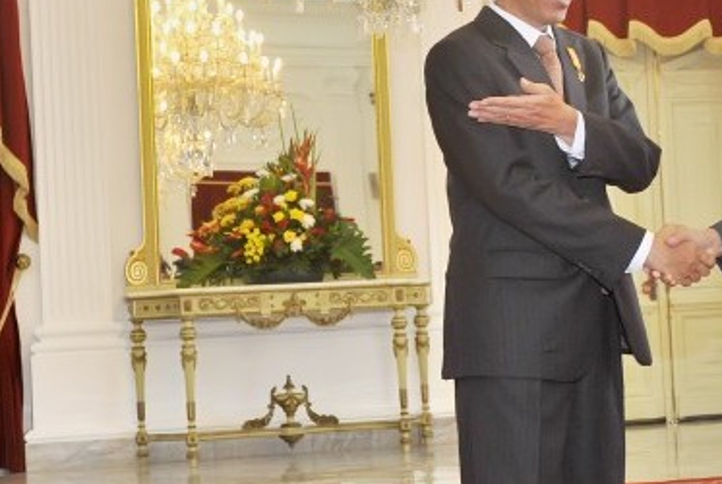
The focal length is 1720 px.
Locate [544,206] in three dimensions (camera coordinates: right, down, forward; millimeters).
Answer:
(285, -56, 2671)

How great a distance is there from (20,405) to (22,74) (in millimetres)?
1897

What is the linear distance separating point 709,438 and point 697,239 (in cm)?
690

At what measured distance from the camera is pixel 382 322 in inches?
406

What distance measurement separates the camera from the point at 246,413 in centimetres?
1013

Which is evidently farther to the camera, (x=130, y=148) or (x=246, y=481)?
(x=130, y=148)

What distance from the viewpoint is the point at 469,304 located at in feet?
9.02

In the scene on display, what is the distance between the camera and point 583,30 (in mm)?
10604

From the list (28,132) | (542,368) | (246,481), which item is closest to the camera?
(542,368)

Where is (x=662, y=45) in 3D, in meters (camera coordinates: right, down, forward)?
(1.87, -1.22, 10.68)

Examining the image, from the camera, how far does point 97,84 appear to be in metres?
10.1

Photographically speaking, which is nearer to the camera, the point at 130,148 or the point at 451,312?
the point at 451,312

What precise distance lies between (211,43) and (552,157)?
7.56m

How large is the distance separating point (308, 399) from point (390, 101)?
1861 millimetres

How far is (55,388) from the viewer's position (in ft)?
32.6

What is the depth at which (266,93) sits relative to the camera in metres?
10.2

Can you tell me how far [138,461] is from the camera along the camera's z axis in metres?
9.77

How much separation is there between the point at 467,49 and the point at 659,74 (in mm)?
8497

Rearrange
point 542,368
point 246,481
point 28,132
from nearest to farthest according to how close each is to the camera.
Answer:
point 542,368 < point 246,481 < point 28,132

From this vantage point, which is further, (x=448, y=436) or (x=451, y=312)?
(x=448, y=436)

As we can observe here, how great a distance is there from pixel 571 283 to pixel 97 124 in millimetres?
7651

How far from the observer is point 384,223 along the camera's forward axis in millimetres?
10225

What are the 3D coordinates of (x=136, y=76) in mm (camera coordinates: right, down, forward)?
(-1310, -965, 10204)
